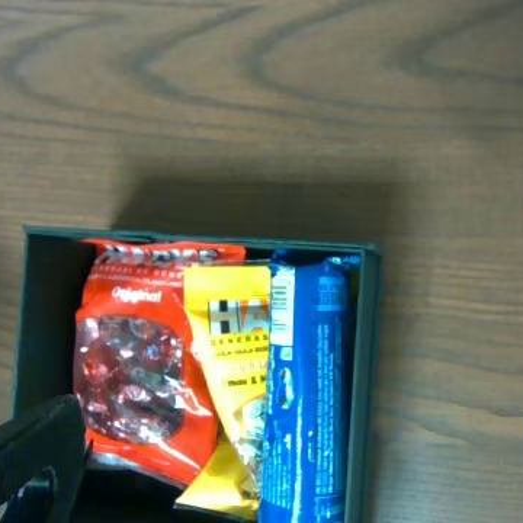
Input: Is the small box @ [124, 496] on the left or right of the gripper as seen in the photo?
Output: Left.
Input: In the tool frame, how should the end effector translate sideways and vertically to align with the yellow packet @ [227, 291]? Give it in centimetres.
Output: Left: 5 centimetres, down: 6 centimetres.
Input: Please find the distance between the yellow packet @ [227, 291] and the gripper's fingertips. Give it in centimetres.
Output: 19 centimetres.
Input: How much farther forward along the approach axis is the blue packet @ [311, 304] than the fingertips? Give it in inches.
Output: 5 inches.
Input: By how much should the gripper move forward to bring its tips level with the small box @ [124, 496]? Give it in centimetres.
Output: 15 centimetres.
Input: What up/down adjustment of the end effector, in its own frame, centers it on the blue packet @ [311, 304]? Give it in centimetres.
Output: Down: 5 centimetres.
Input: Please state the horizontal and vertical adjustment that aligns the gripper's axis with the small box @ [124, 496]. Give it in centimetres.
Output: Left: 12 centimetres, down: 20 centimetres.
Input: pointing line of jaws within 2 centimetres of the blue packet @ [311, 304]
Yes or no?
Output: No.
